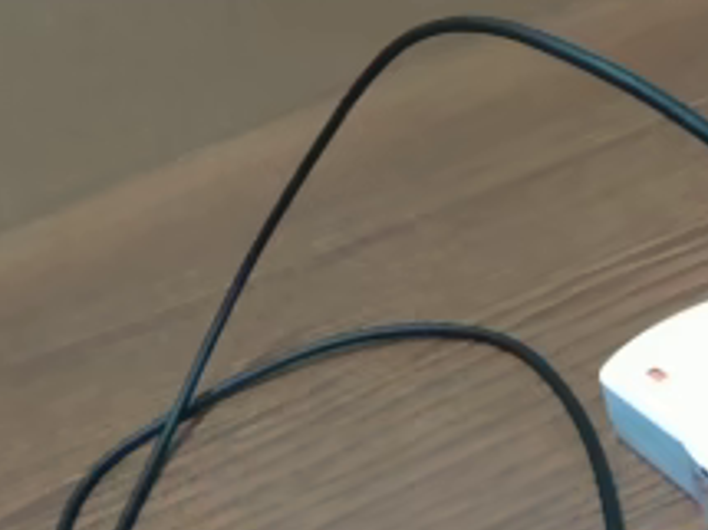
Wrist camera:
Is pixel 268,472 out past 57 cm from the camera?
No
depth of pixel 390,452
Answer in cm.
Looks like 38.0 cm.
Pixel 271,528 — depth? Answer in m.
Close to 0.366 m.
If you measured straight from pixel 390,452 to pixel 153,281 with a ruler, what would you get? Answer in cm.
I'd say 19.1 cm.
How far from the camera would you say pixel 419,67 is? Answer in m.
0.641 m from the camera.
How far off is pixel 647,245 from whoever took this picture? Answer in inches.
Somewhere near 17.1 in.
